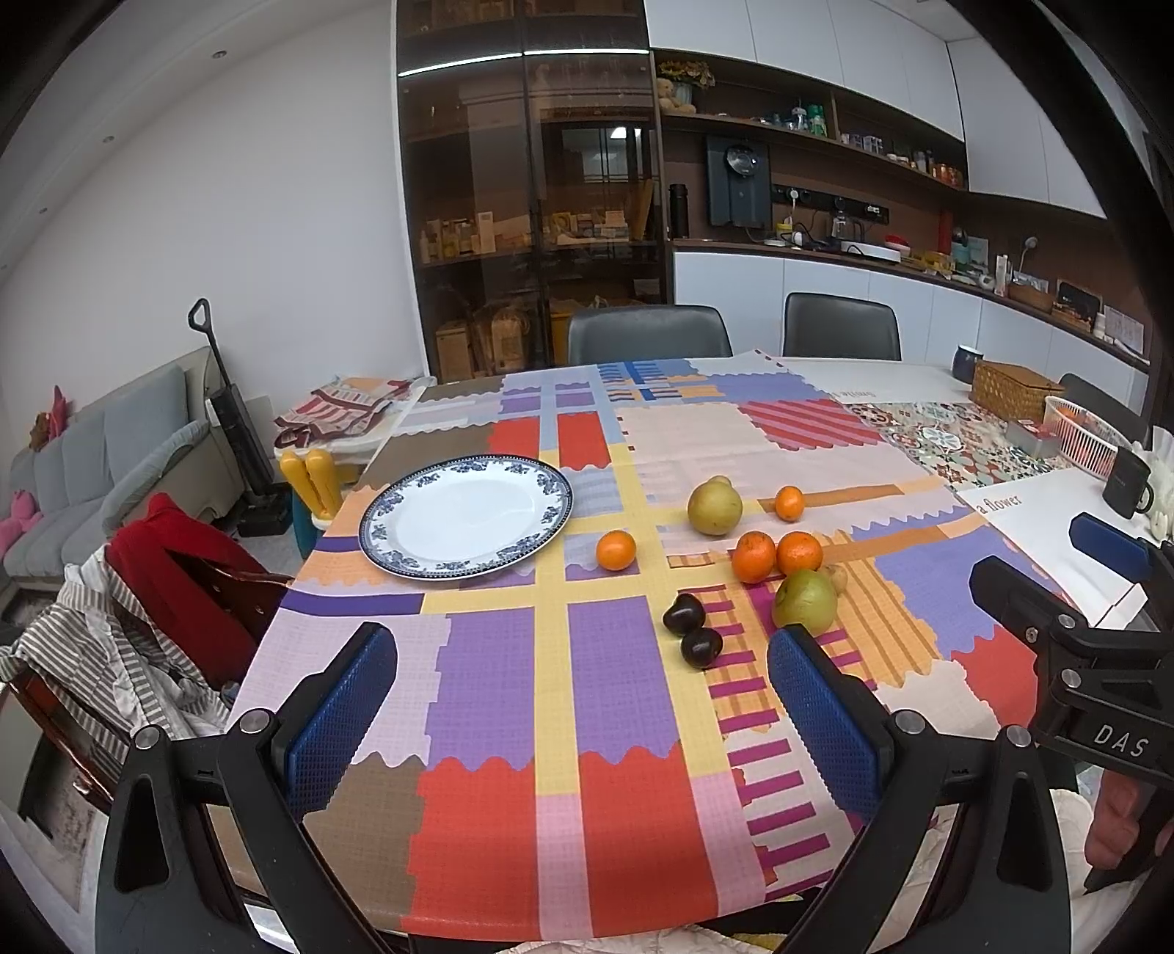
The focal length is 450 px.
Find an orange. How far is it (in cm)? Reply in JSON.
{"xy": [752, 561], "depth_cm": 32.2}
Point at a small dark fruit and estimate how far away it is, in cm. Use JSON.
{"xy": [703, 643], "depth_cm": 27.3}
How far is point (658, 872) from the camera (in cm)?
16.7
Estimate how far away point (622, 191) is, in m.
1.36
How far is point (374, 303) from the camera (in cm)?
157.6
